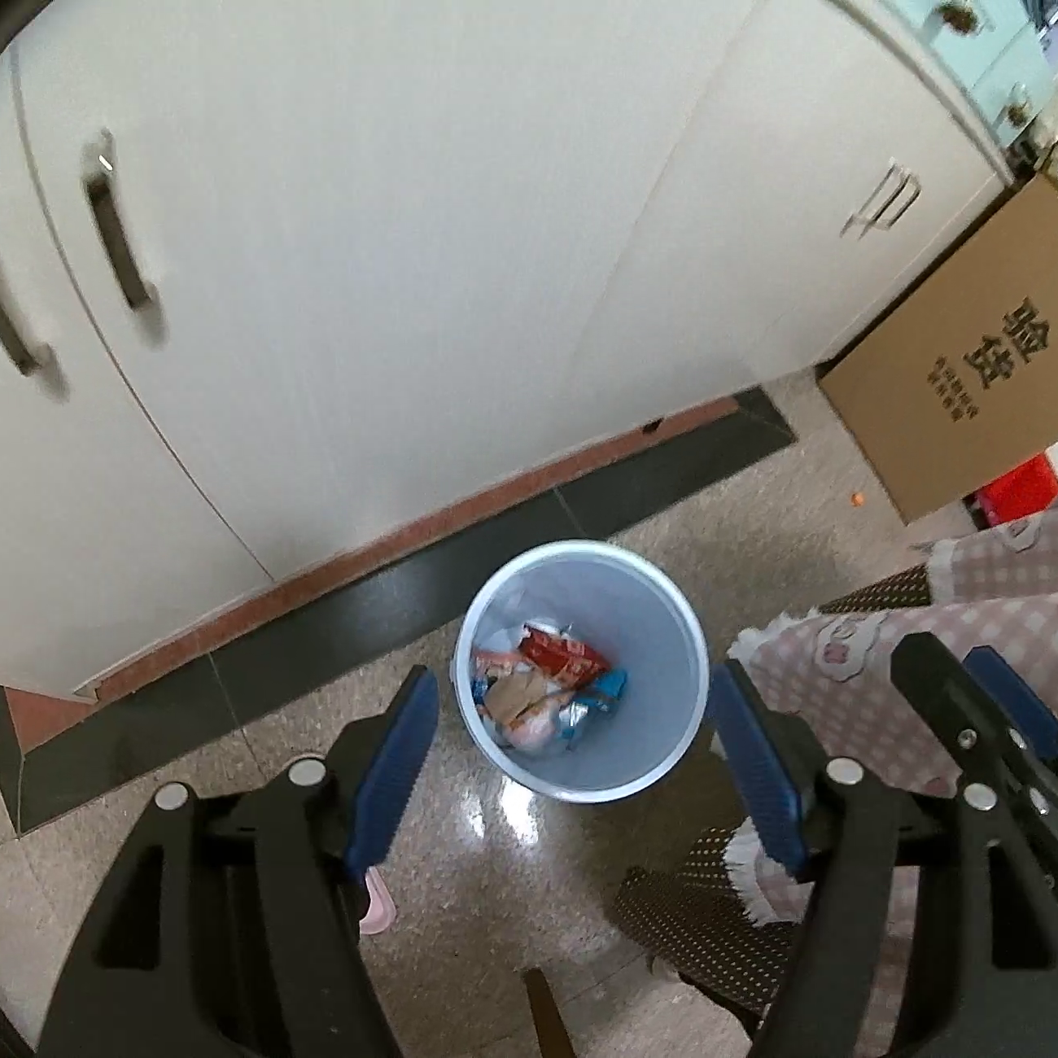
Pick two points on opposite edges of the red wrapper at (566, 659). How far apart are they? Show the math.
Actual size ≈ 11.2 cm
Edges: (525, 630), (593, 678)
Apparent size = √((593 − 525)² + (678 − 630)²) = 83 px
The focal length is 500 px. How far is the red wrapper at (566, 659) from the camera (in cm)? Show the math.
Depth = focal length × actual size ÷ apparent size = 500 × 11.2 ÷ 83 = 67.5 cm
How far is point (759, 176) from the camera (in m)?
0.326
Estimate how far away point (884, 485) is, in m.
1.088
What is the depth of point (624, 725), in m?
0.578
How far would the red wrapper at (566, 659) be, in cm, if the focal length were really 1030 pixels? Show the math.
Depth = focal length × actual size ÷ apparent size = 1030 × 11.2 ÷ 83 = 139.0 cm
